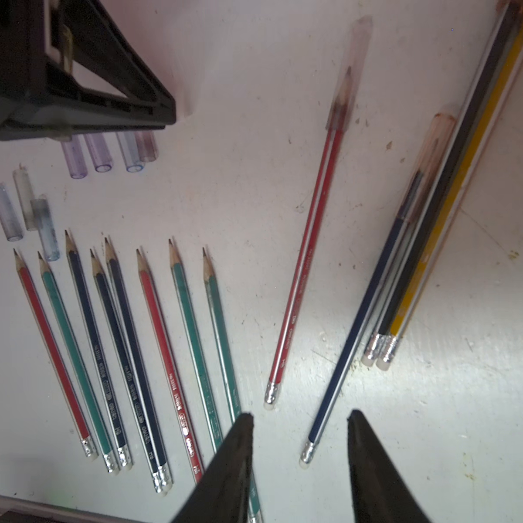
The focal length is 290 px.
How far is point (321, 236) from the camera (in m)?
0.167
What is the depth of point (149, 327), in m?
0.219
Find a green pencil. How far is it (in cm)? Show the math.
Pixel: (47, 276)
Endpoints: (39, 252), (114, 470)
Span in the image = √((114 − 39)² + (470 − 252)²) = 231 px
Real span ≈ 18.4 cm
Distance from the camera = focal length × real span / span in the image = 290 × 18.4 / 231 = 23.1 cm
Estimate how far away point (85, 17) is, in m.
0.136
